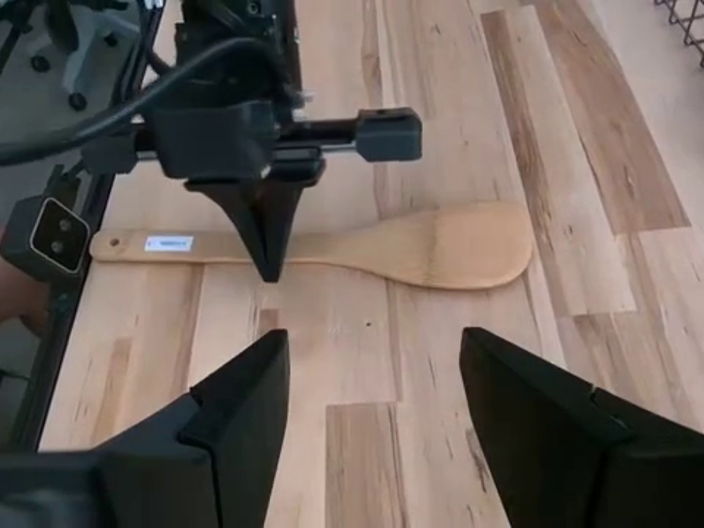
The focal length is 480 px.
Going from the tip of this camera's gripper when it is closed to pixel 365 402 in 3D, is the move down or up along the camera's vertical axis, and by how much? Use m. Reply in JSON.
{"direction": "down", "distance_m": 0.058}

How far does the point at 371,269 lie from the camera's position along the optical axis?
0.30 m

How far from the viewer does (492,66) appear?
14.77 inches

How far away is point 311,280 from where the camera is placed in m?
0.31

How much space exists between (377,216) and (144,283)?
0.17 meters

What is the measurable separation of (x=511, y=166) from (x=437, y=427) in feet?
0.59

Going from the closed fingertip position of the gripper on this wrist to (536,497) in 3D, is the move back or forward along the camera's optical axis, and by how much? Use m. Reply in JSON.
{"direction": "back", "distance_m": 0.034}

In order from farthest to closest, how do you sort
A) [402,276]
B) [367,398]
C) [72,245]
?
1. [72,245]
2. [402,276]
3. [367,398]

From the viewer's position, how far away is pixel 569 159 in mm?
321

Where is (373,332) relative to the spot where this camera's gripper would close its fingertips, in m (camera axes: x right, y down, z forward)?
(0.005, 0.022, 0.174)

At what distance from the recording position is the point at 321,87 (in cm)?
39.7

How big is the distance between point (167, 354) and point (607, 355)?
257 millimetres

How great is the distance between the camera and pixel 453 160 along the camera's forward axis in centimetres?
33.6

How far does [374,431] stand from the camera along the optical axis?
0.26 m

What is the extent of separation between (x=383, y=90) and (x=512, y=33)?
0.382ft

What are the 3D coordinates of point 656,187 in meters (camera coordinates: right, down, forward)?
(0.189, -0.048, 0.300)

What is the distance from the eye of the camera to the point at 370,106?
37.6cm

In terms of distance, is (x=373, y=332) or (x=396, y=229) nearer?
(x=373, y=332)

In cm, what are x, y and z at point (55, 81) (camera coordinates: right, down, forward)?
(-126.7, -77.8, 196.6)

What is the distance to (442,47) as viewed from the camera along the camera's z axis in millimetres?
396

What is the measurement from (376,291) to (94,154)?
6.89 inches

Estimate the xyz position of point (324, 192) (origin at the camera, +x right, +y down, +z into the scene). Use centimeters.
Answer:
(-2.0, -5.1, 34.2)

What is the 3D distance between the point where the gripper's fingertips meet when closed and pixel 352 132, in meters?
0.15

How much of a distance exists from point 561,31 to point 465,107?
0.11m

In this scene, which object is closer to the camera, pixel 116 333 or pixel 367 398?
pixel 367 398

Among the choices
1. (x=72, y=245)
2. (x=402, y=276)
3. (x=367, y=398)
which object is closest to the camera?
(x=367, y=398)

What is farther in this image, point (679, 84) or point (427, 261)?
point (679, 84)
